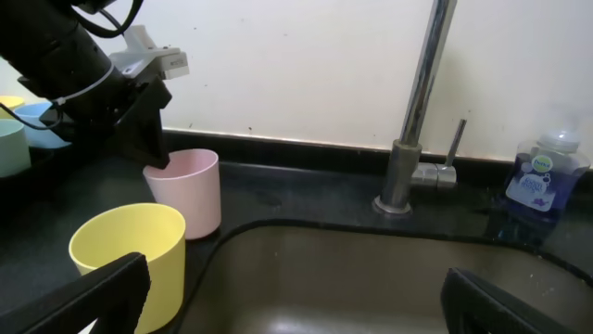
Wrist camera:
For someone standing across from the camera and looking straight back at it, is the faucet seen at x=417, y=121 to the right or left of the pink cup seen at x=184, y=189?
left
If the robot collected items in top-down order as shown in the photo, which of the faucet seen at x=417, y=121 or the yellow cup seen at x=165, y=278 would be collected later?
the yellow cup
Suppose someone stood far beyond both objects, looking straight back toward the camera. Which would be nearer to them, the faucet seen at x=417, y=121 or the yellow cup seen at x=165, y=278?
the faucet
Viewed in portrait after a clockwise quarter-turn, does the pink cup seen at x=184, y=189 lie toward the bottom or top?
top
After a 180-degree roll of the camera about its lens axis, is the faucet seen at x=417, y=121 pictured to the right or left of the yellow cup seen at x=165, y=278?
left
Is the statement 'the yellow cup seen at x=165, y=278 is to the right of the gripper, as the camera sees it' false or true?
false
